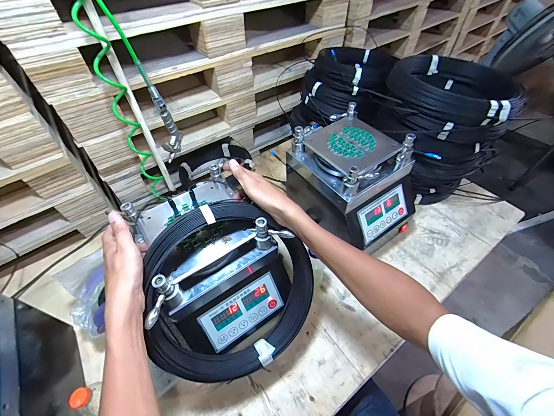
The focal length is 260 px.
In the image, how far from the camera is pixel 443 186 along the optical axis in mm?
753

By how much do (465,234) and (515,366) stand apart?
0.606 metres

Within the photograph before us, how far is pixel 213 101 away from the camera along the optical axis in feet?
2.890

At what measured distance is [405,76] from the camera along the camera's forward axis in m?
0.626

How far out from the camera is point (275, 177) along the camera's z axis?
932 mm

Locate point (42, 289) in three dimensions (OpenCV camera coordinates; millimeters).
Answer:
(-631, 220, 697)

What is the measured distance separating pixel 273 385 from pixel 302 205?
43.3 centimetres

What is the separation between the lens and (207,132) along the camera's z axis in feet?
3.223

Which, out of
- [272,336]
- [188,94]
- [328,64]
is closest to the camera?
[272,336]

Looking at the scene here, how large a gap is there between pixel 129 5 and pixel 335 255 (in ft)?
3.698

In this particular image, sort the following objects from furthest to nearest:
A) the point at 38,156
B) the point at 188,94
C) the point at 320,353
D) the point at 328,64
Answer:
1. the point at 188,94
2. the point at 328,64
3. the point at 38,156
4. the point at 320,353

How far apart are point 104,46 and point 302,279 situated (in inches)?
26.07

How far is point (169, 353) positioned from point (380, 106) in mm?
782

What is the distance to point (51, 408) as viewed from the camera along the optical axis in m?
0.499

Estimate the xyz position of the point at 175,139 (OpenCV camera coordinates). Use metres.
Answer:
(-0.268, -0.180, 0.679)

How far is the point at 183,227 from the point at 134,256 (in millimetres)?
78

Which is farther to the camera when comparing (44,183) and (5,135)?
(44,183)

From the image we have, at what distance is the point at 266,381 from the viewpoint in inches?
21.39

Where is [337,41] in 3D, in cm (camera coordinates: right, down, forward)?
(24.0, -66.7, 103.4)

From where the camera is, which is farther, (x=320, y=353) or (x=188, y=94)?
(x=188, y=94)

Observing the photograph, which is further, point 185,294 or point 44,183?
point 44,183

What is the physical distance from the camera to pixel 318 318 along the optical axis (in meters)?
0.621

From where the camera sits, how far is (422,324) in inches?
13.38
